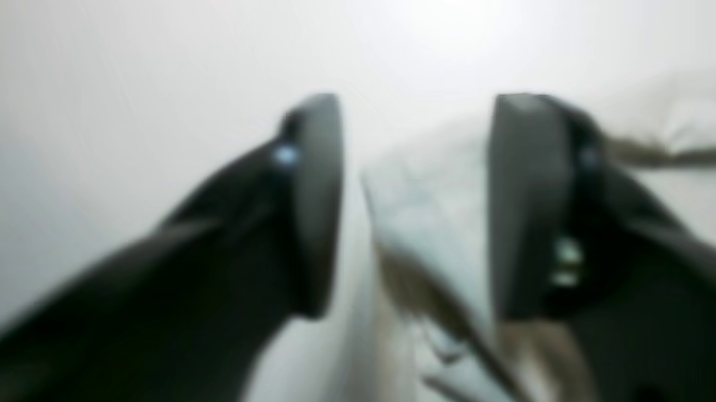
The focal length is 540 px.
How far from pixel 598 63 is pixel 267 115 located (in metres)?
0.105

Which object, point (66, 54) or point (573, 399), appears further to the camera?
point (66, 54)

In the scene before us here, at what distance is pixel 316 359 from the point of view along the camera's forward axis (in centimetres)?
17.1

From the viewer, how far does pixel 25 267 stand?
7.71 inches

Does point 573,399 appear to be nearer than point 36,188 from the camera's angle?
Yes

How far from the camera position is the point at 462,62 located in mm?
163

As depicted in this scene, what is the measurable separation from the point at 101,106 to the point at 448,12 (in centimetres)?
12.3

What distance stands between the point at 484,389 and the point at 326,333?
5.2cm

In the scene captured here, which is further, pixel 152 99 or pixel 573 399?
pixel 152 99

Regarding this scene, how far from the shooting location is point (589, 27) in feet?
0.502

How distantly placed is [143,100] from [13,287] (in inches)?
2.99

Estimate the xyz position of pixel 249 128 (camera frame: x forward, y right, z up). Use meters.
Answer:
(0.180, -0.035, 0.024)

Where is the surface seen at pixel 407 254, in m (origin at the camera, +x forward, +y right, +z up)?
(0.153, 0.015, -0.015)

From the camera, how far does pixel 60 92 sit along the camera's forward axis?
7.81 inches

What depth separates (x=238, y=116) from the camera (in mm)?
181

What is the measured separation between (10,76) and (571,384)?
21.2 centimetres

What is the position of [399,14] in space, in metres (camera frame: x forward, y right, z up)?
(0.169, 0.014, 0.060)

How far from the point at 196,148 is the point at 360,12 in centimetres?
7.0

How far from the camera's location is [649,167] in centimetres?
13.6

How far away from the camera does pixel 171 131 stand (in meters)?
0.187

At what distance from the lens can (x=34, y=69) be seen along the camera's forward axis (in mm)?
202
